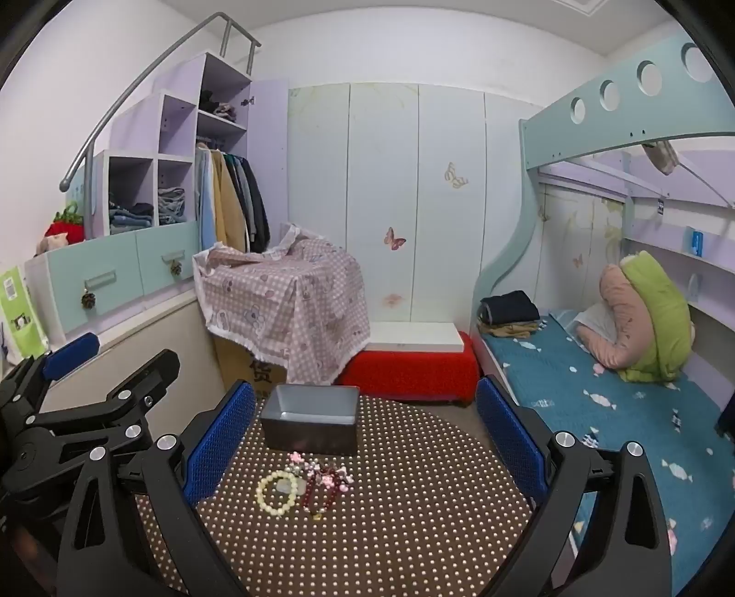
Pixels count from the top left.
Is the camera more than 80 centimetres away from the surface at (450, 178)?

yes

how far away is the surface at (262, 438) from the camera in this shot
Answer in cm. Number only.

41.9

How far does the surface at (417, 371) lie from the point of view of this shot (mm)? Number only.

1448

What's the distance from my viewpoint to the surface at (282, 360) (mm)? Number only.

981

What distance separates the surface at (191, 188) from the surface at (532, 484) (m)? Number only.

1.409

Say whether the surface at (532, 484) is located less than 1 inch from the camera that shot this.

no

